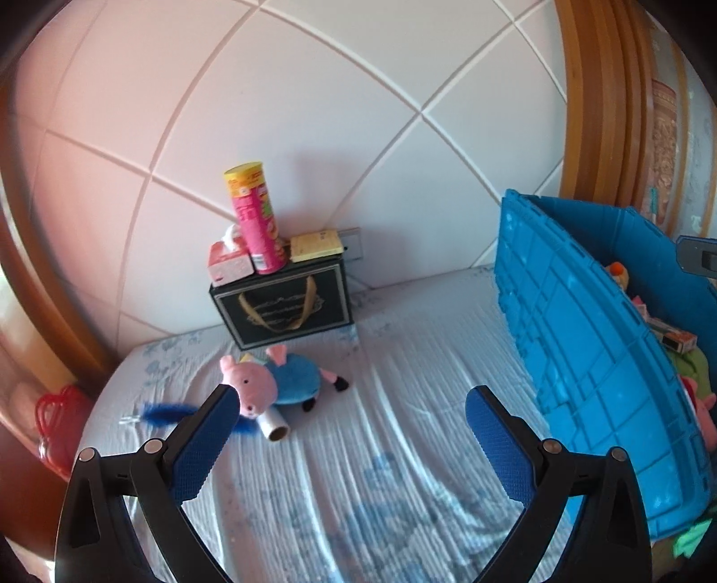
Q: How far is the blue crate at (583, 337) from where the picture was taken in cm? Leave out the unit.
A: 24.4
Q: What's the range from the camera to the surface at (159, 341) in cm? Leave out the unit.
A: 67.7
Q: How far is the tissue box at (229, 265) from me, looking through this camera in cm? Leave out the unit.
A: 48.5
Q: Distance of the small white roll at (278, 426) relative to the blue outfit at (300, 378) in cm? Leave out the unit.
A: 9.3
Q: Estimate, in the real 3D scene, the distance from the tissue box at (229, 265) to the blue crate at (583, 337). In cm, please. Leave out the unit.
A: 57.4
